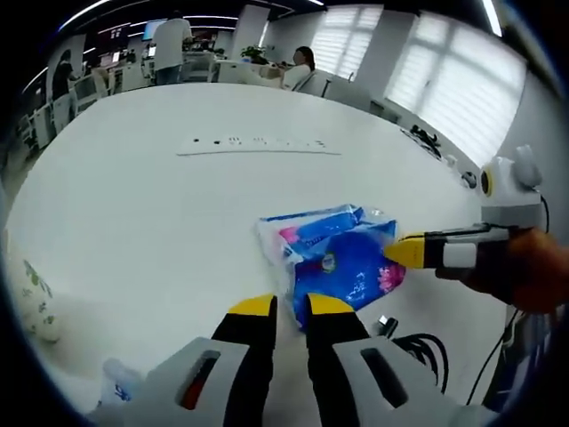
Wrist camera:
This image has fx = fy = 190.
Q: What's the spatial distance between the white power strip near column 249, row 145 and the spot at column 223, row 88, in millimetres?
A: Roughly 457 millimetres.
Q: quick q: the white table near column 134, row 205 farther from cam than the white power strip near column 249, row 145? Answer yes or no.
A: No.
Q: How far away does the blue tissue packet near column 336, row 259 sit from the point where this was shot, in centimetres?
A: Roughly 15.6 centimetres.
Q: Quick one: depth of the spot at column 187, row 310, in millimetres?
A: Roughly 105 millimetres.
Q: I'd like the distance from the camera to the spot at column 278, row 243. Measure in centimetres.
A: Roughly 16.0 centimetres.
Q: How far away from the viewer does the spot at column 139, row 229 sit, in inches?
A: Roughly 5.2 inches.
